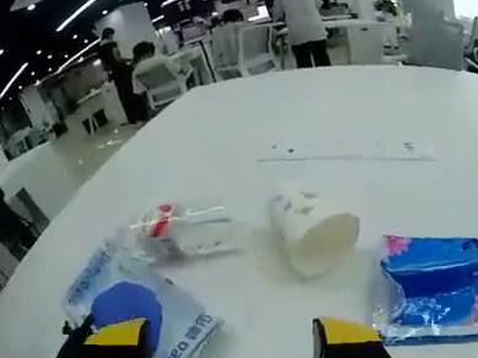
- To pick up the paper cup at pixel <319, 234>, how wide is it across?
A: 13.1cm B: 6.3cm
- B
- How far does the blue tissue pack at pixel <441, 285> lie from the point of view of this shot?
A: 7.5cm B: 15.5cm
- B
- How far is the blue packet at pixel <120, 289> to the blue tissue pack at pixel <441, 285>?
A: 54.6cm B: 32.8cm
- B
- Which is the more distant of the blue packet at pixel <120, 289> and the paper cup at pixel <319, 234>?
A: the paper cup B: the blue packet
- B
